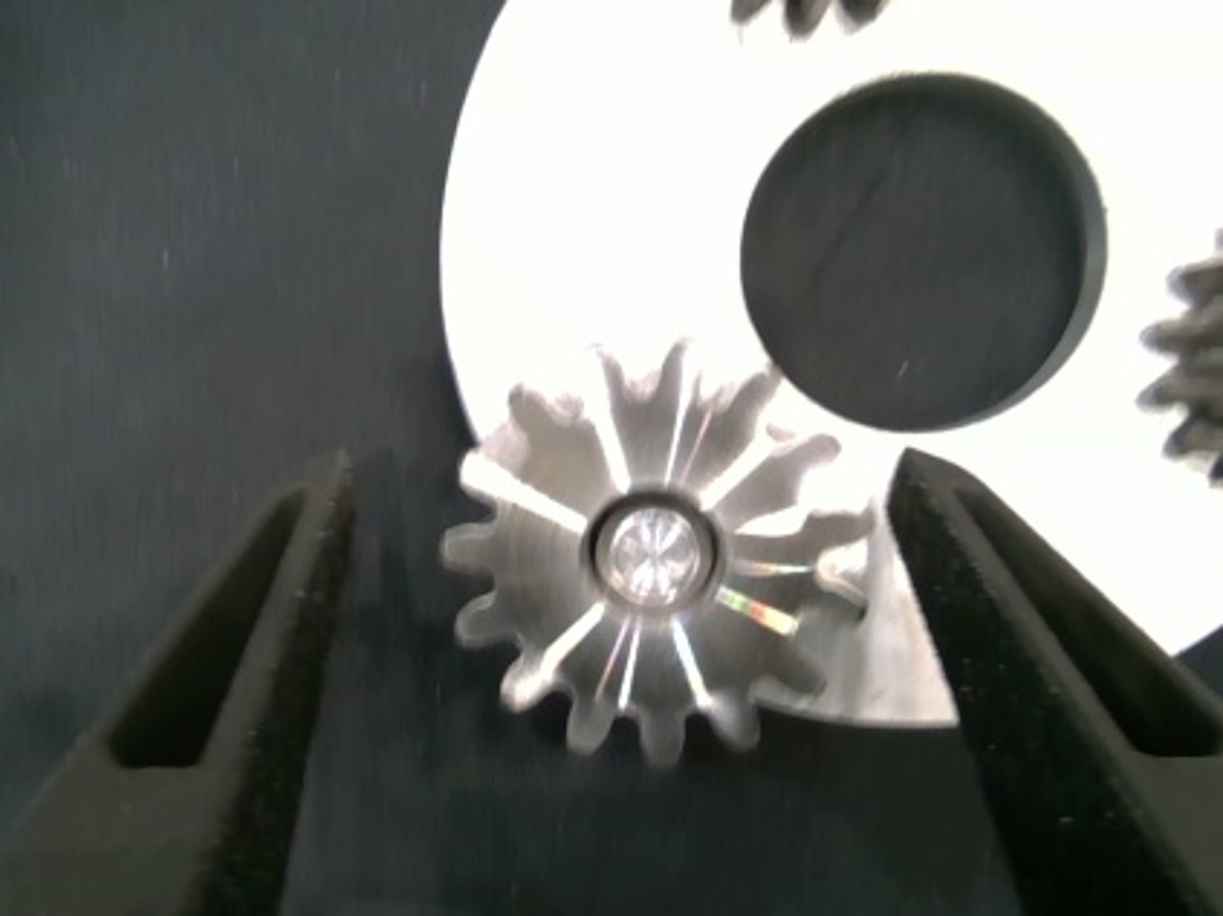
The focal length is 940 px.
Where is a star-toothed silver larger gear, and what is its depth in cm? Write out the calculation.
Pixel: (654, 538)
Endpoints: (491, 514), (857, 602)
Size in the image = sqrt((857 - 491)**2 + (602 - 514)**2) = 376 px
Real size ~ 4.4 cm
Distance from the camera = focal length * real size / size in the image = 940 * 4.4 / 376 = 11.0 cm
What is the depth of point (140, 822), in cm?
7.2
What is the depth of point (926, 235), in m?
0.137
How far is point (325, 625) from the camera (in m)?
0.106
